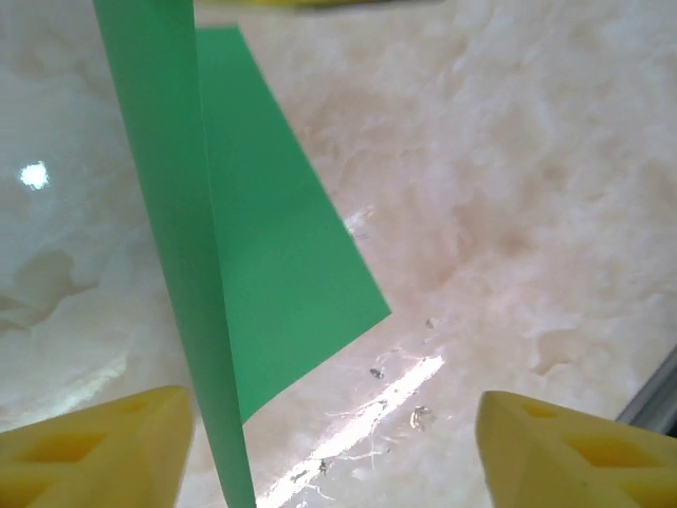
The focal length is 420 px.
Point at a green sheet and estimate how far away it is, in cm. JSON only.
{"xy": [271, 286], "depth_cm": 22.7}
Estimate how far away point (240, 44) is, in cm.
23.7
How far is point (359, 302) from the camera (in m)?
0.24
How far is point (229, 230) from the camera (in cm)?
22.3
